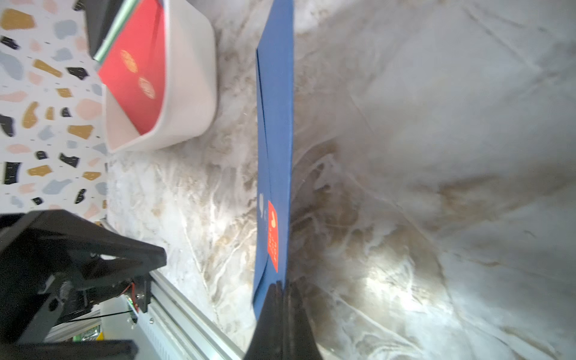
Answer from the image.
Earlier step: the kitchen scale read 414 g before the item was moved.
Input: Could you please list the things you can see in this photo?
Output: I can see a thin blue item with an orange-red mark, a white container holding something red, a marbled surface, a speckled patterned surface and dark gripper parts.
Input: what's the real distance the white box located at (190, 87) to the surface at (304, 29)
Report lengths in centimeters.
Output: The actual distance between the white box located at (190, 87) and the surface at (304, 29) is close to 12.4 centimetres.
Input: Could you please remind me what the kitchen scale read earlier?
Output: The kitchen scale read 414 g.
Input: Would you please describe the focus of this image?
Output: Soft and somewhat blurry.
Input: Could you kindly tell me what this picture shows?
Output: A dark gripper is over a marbled surface, with a slim blue item near its tip and a white container with red contents beside a speckled pattern.
